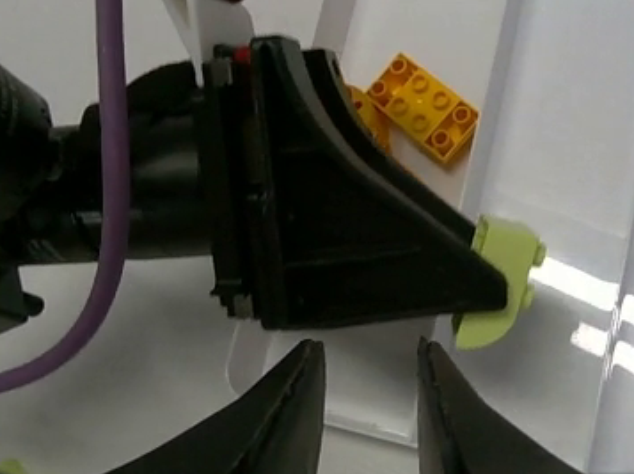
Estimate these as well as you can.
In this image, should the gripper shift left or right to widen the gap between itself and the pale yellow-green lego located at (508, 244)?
Left
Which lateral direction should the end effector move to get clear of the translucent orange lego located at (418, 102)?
Left
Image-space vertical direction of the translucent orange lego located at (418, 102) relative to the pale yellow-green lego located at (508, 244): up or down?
Up
